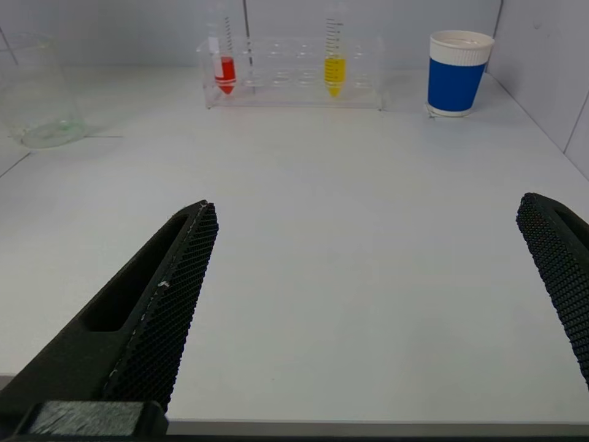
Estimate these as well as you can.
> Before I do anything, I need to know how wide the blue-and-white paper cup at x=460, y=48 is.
6.4 centimeters
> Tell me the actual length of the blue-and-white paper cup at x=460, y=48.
11.0 centimeters
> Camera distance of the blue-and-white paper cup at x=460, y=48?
46.0 centimeters
